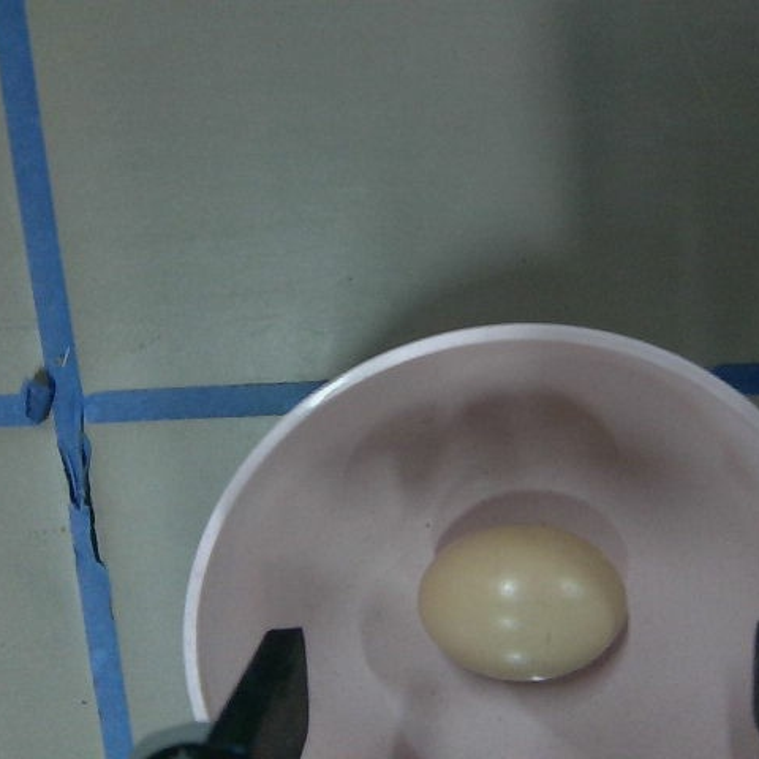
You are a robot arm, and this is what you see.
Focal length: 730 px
<question>Would the egg go between two walls 2 centimetres apart?</question>
<answer>Nope.</answer>
<question>If you measured straight from the pink bowl located at (592, 434) to the egg located at (521, 601) with a ruler, what would you get in cm?</question>
<answer>5.2 centimetres.</answer>
<question>So how far away from us is the pink bowl in this picture in cm?</question>
<answer>21.4 centimetres.</answer>
